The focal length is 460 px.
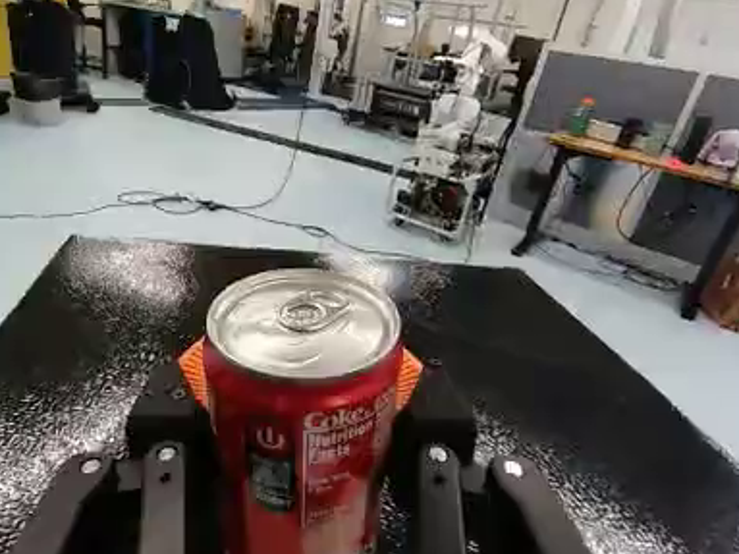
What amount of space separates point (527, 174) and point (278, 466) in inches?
136.67

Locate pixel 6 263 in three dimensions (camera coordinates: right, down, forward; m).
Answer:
(-1.422, -0.051, 1.638)

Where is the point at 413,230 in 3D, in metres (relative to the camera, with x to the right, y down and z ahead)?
(0.276, -0.298, 3.039)

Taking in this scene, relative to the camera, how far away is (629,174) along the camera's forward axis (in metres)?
3.111

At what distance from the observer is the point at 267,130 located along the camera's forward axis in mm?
4887

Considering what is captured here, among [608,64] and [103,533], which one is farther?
[608,64]

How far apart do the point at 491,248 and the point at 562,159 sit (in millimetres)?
659

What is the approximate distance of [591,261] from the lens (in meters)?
3.201

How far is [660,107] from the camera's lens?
2.868m

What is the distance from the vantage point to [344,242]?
2.608 m

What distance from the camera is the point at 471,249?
2944mm

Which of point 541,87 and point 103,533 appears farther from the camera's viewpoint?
point 541,87

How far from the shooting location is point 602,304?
2636 millimetres

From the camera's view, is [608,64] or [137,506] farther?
[608,64]

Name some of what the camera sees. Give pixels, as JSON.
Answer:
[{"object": "red can", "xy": [305, 504]}]

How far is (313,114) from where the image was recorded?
249.83 inches

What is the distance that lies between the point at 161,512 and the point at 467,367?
0.279 metres

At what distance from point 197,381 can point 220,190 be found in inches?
118.55
